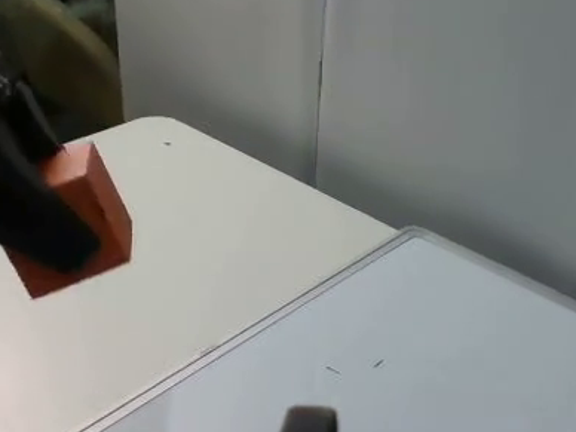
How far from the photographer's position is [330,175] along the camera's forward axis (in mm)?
1108

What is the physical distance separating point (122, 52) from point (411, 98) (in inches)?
21.35

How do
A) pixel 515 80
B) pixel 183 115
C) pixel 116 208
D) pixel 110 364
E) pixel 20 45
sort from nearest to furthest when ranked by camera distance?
1. pixel 116 208
2. pixel 110 364
3. pixel 515 80
4. pixel 183 115
5. pixel 20 45

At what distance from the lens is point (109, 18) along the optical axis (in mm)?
2193

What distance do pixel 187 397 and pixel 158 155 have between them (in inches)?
17.62

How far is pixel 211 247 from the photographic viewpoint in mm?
942

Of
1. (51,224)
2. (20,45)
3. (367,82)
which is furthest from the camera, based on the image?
(20,45)

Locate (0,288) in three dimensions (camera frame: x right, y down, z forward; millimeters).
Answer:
(-269, 68, 861)

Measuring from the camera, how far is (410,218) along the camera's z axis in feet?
3.380

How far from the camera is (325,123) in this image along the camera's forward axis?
3.553ft

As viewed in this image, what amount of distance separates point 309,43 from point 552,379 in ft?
1.599

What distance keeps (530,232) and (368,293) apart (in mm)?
183

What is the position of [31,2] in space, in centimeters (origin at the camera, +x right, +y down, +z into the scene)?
(-61.4, -51.4, 221.8)

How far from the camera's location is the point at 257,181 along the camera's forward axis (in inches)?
42.10

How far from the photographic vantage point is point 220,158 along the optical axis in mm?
1117

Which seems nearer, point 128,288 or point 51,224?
point 51,224

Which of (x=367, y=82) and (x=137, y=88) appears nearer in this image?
(x=367, y=82)

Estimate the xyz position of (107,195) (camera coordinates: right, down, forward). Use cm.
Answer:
(-8.8, -1.0, 44.5)

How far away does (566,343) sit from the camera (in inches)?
32.13

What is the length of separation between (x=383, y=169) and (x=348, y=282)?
0.199 m

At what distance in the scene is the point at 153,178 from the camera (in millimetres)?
1064

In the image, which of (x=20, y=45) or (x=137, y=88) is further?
(x=20, y=45)

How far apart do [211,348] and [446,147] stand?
343 mm
